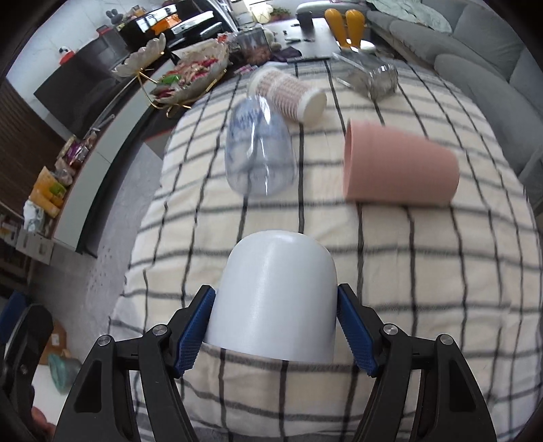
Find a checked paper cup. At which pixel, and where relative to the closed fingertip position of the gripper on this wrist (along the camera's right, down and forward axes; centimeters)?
[288, 91], offset (1.6, -21.1, 8.5)

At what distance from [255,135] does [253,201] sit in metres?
0.073

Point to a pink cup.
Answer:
(397,170)

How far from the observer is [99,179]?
3.371ft

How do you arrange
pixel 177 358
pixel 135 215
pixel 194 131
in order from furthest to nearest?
pixel 135 215
pixel 194 131
pixel 177 358

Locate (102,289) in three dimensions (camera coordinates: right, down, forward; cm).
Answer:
(-106.0, 34.3, 93.0)

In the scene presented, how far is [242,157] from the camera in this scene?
18.2 cm

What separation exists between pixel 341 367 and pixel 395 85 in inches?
14.51

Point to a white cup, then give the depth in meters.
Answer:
[276, 296], 0.084 meters

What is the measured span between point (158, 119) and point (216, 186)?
61.3 cm

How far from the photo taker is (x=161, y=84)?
1.568 feet

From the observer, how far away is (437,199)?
0.479 feet

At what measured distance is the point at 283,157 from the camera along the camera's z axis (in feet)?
0.605

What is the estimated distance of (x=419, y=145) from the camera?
0.427 feet

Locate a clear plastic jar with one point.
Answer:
(260, 150)

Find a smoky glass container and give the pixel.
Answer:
[368,75]

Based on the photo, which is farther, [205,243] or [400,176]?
[205,243]

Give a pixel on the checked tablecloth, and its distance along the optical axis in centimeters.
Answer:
(424, 271), 15.2 centimeters

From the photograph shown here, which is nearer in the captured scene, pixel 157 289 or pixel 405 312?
pixel 405 312

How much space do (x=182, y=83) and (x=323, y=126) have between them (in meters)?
0.514

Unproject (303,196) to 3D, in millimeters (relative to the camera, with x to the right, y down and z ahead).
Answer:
(29, -39, 213)

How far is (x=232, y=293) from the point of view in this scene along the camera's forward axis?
0.089 meters

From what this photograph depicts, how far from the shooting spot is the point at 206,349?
0.578 ft
